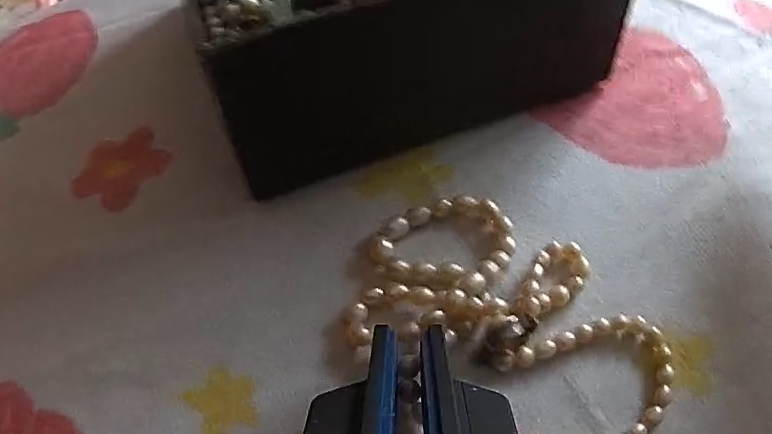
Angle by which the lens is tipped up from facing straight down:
35°
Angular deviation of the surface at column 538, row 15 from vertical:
1°
